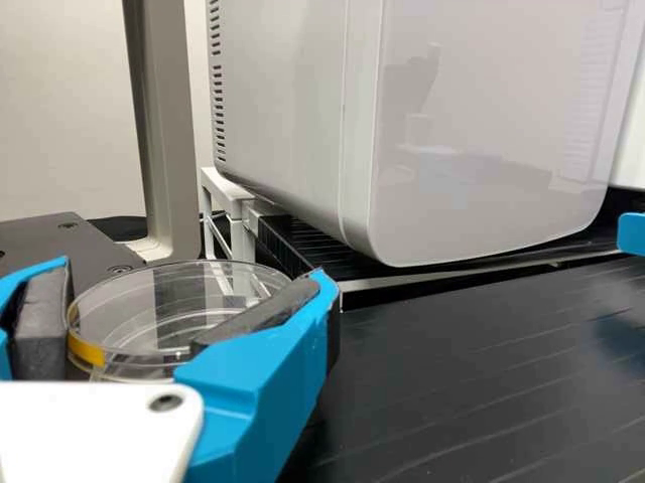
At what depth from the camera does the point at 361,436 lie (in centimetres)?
16.3

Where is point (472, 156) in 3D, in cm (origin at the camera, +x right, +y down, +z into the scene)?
(10.0, -5.4, 29.7)

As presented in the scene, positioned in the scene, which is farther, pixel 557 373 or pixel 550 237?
pixel 550 237

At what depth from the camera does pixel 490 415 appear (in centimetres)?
17.5

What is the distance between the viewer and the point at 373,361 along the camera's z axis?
209 millimetres

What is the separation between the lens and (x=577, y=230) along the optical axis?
39.5 cm

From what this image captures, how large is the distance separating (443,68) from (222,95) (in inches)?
10.82

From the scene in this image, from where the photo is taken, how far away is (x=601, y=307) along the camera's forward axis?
10.46 inches

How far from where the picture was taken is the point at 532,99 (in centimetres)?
30.9

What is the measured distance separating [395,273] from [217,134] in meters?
0.284

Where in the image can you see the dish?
(130,318)

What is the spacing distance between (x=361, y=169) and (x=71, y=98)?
2.611 feet

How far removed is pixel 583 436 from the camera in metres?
0.165

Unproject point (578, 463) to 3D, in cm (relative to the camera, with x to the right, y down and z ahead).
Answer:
(8.7, 7.6, 15.2)

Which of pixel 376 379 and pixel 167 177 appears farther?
pixel 167 177

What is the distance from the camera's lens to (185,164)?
294 millimetres

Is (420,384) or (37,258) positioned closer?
(420,384)

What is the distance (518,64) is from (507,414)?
0.221 meters
